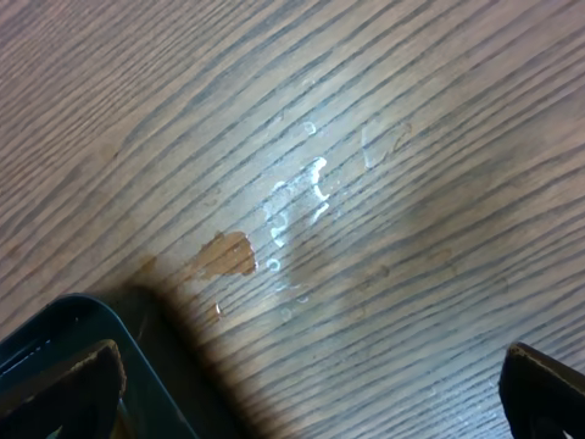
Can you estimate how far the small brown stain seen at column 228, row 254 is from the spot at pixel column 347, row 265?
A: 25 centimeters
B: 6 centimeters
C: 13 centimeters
B
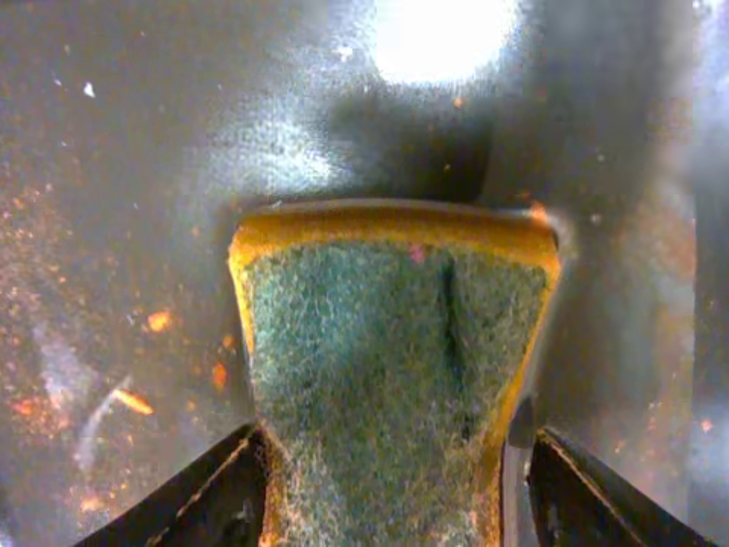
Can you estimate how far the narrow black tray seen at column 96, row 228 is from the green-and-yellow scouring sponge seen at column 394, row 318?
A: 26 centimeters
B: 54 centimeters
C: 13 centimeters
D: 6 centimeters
D
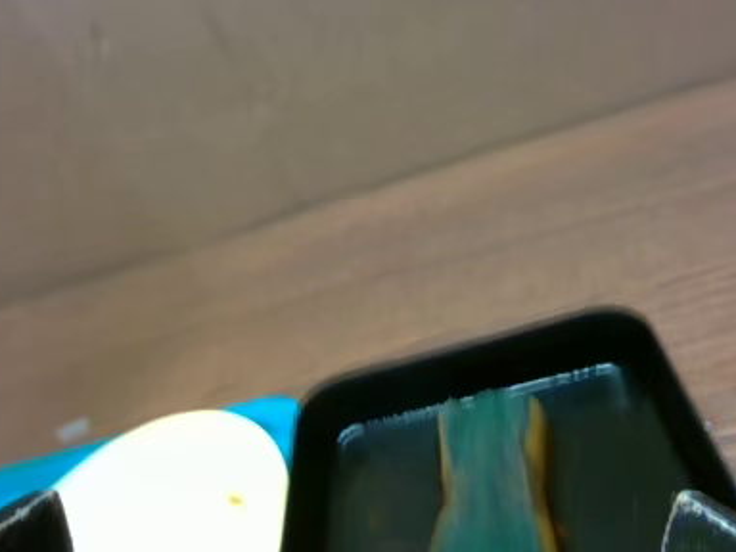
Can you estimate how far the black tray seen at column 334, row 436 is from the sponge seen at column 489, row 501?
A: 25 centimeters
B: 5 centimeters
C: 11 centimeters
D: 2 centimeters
C
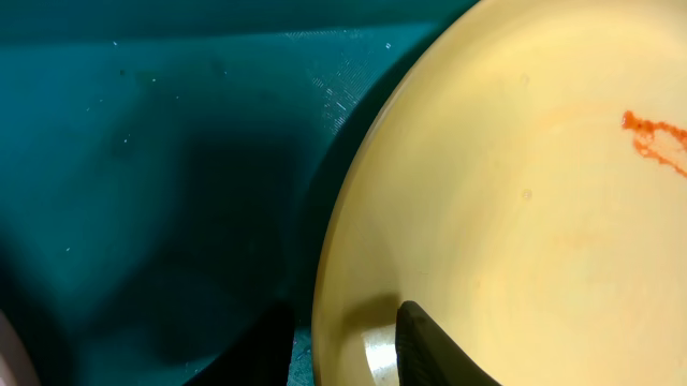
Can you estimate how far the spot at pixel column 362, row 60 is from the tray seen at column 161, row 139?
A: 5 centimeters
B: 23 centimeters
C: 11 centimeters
A
